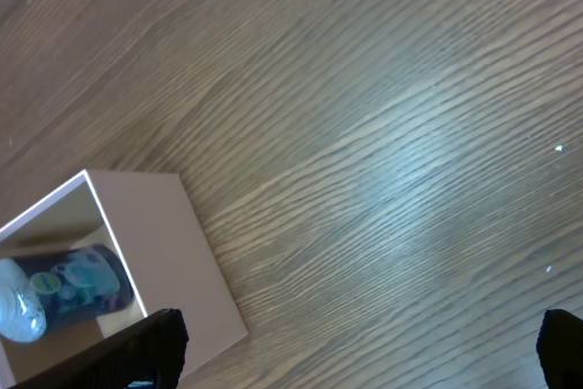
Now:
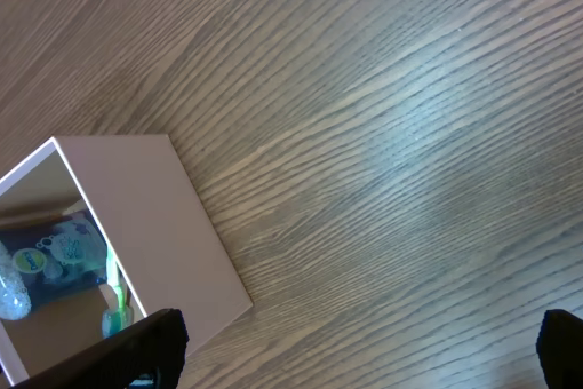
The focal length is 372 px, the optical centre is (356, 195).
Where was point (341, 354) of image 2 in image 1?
[331, 379]
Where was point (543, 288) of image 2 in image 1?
[515, 308]
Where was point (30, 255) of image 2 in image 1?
[45, 278]
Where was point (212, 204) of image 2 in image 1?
[215, 236]
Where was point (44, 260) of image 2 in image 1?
[58, 283]
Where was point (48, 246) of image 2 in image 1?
[62, 271]
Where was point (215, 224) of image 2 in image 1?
[217, 256]
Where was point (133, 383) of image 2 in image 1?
on the gripper
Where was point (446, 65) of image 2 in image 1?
[423, 115]
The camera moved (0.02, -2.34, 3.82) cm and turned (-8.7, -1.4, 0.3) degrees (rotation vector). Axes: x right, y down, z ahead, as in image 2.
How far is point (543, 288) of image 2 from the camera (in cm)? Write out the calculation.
Match in image 1: (515, 308)
Lens distortion: small
Corrected for the turn = (515, 308) rotated by (8.7, 1.4, -0.3) degrees = (521, 249)
Disparity in y = 249 - 288 = -39 px
Pixels from centre = 249 - 195 = 54 px
Depth = (focal length * move down - pixels from centre * move ahead) / disparity = (372 * (-2.34) - 54 * 3.82) / (-39) = (-870.48 - 206.28) / (-39) = -1076.76 / (-39) = 27.6 cm
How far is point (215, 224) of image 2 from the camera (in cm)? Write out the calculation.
Match in image 1: (217, 256)
Lens distortion: small
Corrected for the turn = (217, 256) rotated by (8.7, 1.4, -0.3) degrees = (229, 199)
Disparity in y = 199 - 224 = -25 px
Pixels from centre = 199 - 195 = 4 px
Depth = (focal length * move down - pixels from centre * move ahead) / disparity = (372 * (-2.34) - 4 * 3.82) / (-25) = (-870.48 - 15.28) / (-25) = -885.76 / (-25) = 35.4 cm
